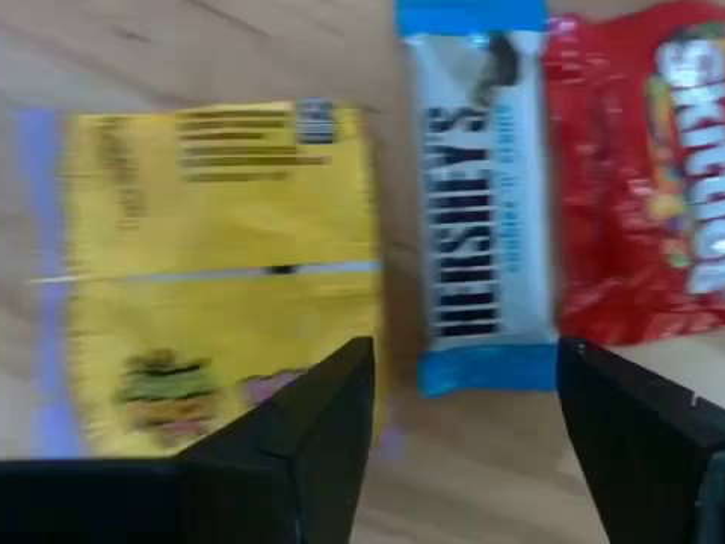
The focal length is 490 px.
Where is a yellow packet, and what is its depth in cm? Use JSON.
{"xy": [204, 257], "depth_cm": 10.8}
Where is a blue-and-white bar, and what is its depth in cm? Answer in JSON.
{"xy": [478, 227], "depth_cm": 11.2}
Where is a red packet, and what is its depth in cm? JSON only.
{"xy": [697, 165], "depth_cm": 11.2}
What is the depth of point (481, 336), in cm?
11.5
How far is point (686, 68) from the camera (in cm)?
11.0
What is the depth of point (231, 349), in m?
0.111
